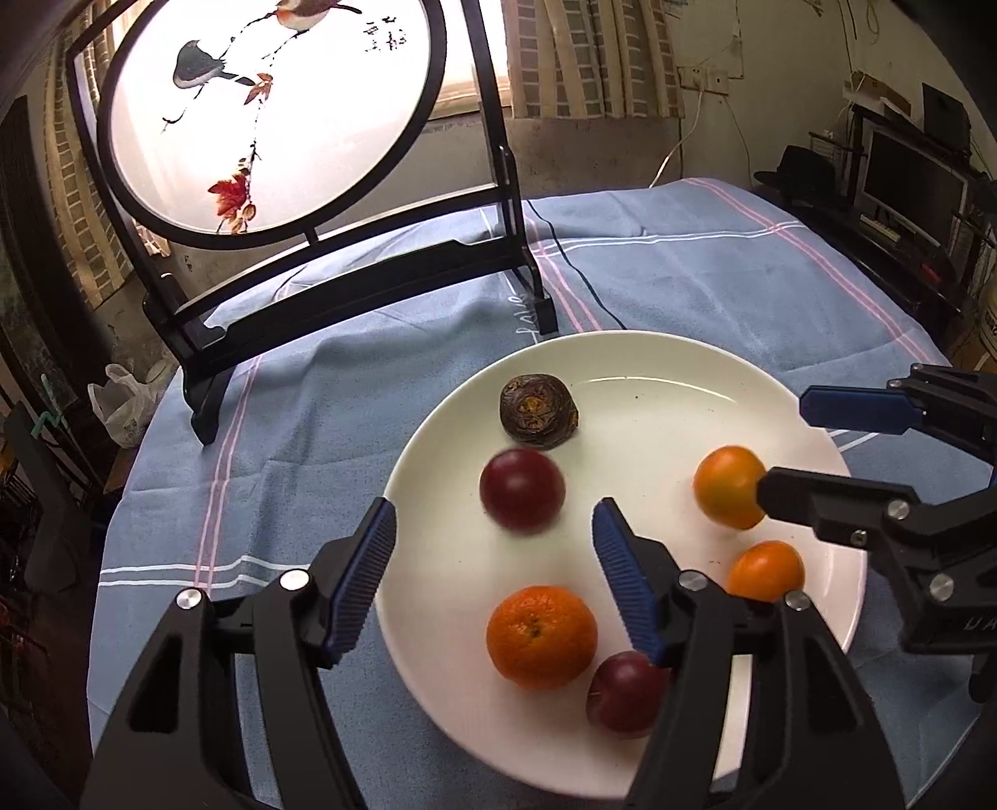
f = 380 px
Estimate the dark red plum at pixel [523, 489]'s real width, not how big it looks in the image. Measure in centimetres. 4.2 cm
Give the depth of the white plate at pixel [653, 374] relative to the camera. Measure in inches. 9.2 in
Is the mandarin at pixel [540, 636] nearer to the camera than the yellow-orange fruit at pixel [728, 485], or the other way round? The mandarin
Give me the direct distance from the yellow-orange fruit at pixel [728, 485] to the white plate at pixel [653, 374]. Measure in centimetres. 10.7 cm
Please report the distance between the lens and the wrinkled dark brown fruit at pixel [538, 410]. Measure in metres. 0.212 m
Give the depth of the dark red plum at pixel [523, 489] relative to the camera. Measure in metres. 0.174 m
